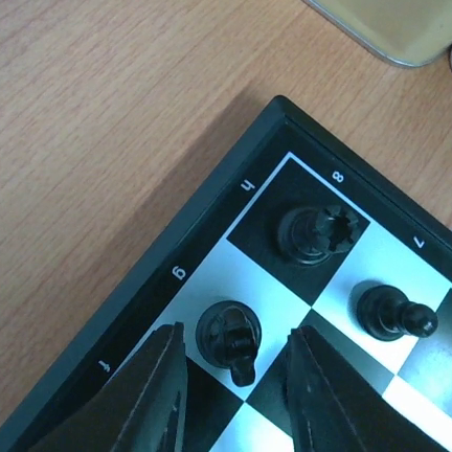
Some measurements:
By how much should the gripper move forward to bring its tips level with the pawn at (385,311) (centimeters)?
1.7
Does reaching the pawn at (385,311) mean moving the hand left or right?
right
